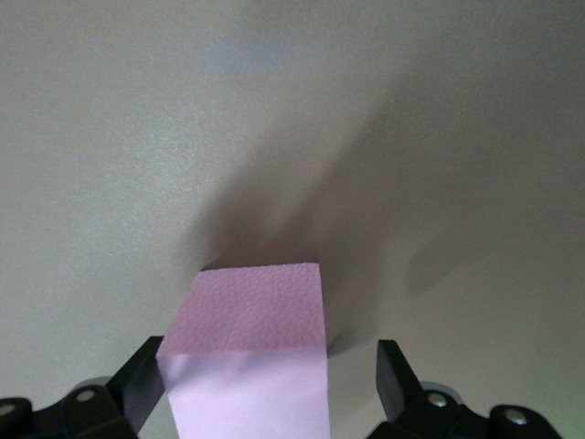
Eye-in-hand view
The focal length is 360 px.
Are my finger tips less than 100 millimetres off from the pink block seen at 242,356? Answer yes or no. yes
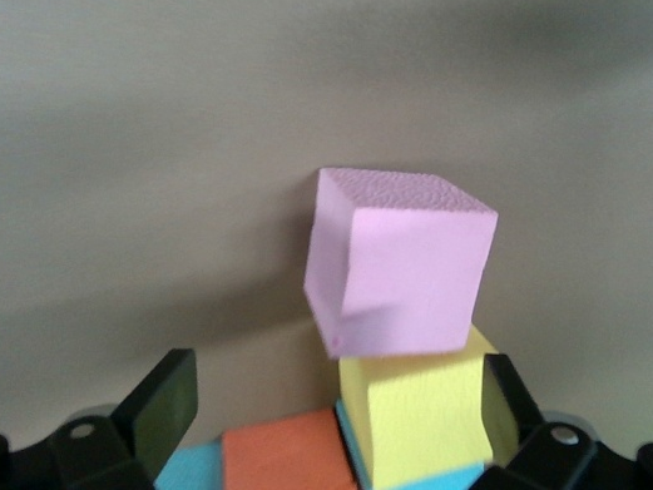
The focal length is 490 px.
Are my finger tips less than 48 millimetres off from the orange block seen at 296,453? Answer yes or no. no
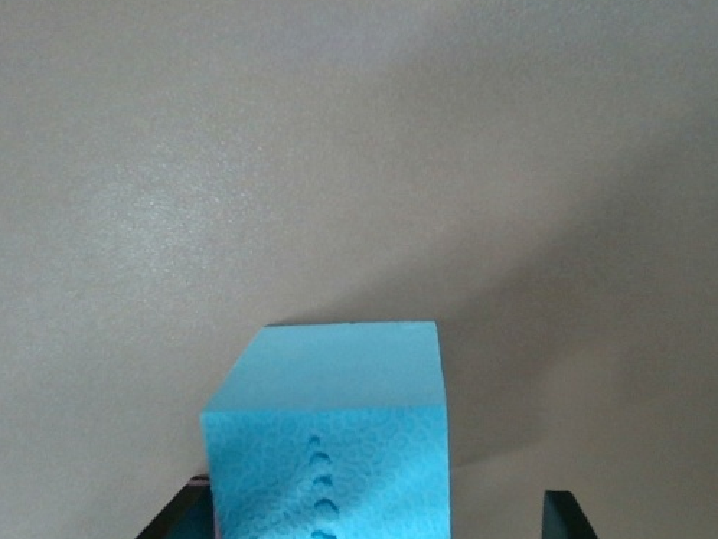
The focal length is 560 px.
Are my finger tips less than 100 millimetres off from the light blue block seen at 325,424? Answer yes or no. yes
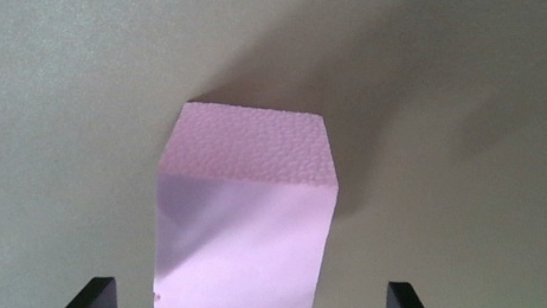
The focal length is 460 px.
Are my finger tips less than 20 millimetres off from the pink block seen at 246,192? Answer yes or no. no
